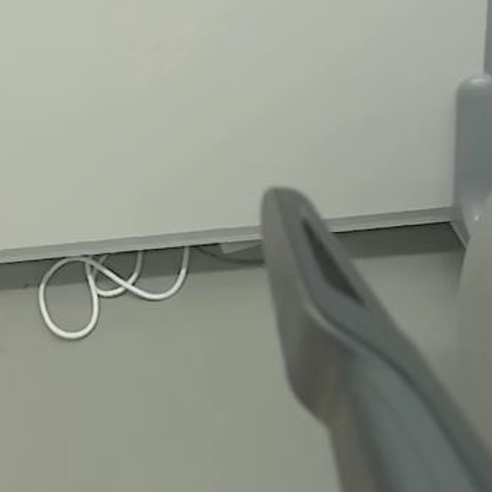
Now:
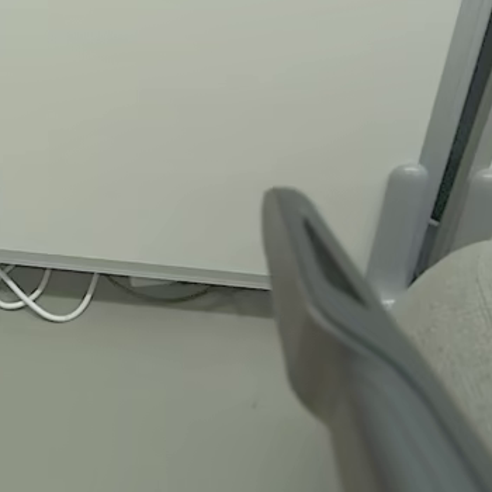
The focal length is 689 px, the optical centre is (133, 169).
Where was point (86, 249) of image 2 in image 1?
[172, 227]
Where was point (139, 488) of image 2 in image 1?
[268, 439]
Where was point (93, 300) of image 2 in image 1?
[189, 273]
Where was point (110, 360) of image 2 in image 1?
[216, 326]
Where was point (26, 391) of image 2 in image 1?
[142, 368]
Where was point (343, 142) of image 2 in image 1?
[402, 68]
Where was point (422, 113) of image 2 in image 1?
[477, 21]
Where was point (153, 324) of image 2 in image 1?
[251, 284]
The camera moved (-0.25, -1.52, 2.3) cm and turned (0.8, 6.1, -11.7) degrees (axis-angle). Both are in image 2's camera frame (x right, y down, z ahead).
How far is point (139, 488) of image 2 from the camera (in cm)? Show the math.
Same point in image 1: (268, 439)
Lens distortion: small
With the camera's turn undone = (268, 439) rotated by (-0.8, -6.1, 11.7) degrees = (136, 461)
Parallax in y = 461 - 488 = -27 px
Pixels from centre = 461 - 169 = 292 px
Depth = (focal length · move down - pixels from centre · move ahead) / parallax = (689 · (-1.52) - 292 · 2.3) / (-27) = (-1047.28 - 671.6) / (-27) = -1718.88 / (-27) = 63.7 cm
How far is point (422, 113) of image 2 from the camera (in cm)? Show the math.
Same point in image 1: (477, 21)
Lens distortion: small
With the camera's turn undone = (477, 21) rotated by (-0.8, -6.1, 11.7) degrees = (410, 100)
Parallax in y = 100 - 113 = -13 px
Pixels from centre = 100 - 169 = -69 px
Depth = (focal length · move down - pixels from centre · move ahead) / parallax = (689 · (-1.52) - (-69) · 2.3) / (-13) = (-1047.28 - (-158.7)) / (-13) = -888.58 / (-13) = 68.4 cm
